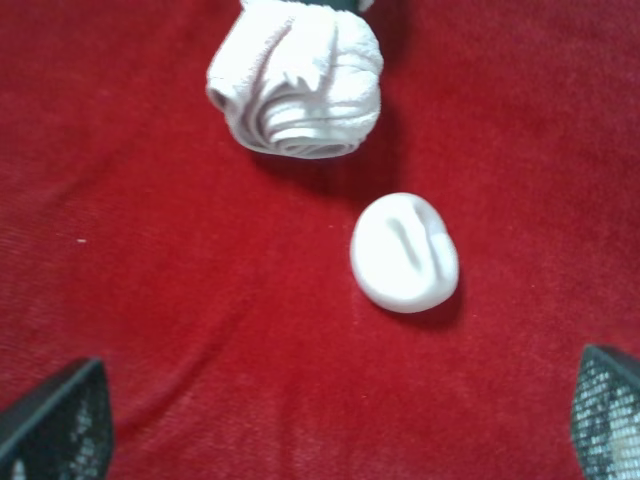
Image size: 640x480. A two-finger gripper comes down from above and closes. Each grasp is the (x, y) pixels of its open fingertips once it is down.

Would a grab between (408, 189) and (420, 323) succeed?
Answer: Yes

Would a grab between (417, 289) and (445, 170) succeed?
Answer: No

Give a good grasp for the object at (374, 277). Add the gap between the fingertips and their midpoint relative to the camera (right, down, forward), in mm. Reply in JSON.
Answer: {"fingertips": [[348, 205], [462, 305]], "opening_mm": 90, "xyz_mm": [49, 8, 365]}

